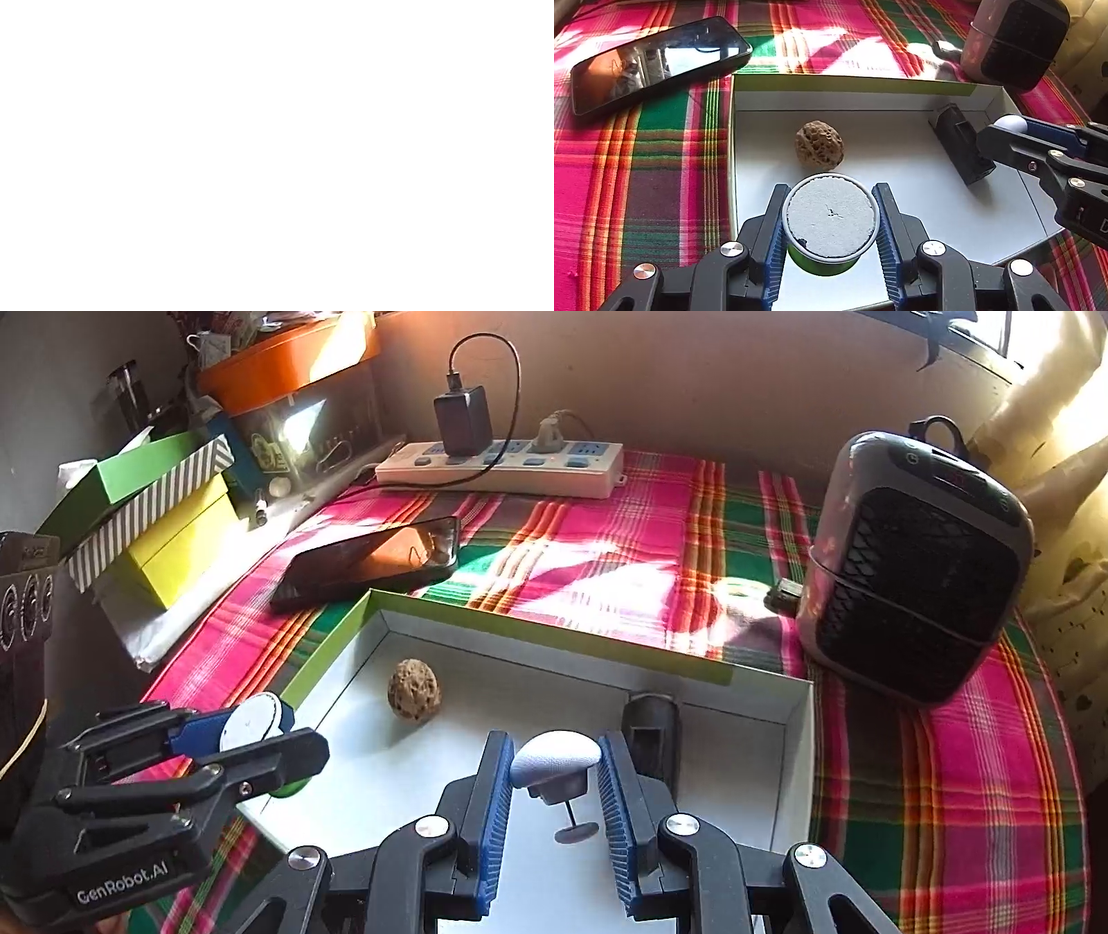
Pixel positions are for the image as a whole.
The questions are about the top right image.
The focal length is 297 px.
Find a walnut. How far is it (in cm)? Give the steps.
Location: (818, 142)
Endpoints: (795, 149), (843, 143)
Size in the image = √((843 - 795)² + (149 - 143)²) = 48 px
True size ≈ 2.9 cm
Depth = focal length · true size / size in the image = 297 · 2.9 / 48 = 17.9 cm
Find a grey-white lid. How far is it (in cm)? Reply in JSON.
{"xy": [829, 220], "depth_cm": 9.6}
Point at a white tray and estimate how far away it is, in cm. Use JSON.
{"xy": [989, 223], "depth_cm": 18.7}
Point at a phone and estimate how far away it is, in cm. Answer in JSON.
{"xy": [657, 62], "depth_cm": 20.8}
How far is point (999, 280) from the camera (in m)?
0.064
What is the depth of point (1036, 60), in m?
0.270
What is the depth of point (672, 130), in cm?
18.3
